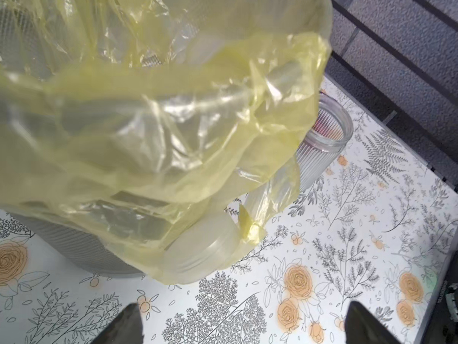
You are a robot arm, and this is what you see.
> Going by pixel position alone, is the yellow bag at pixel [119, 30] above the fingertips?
yes
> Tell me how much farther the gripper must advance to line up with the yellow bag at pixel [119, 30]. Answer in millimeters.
185 mm
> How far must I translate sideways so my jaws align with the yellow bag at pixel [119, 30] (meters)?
left: 0.105 m
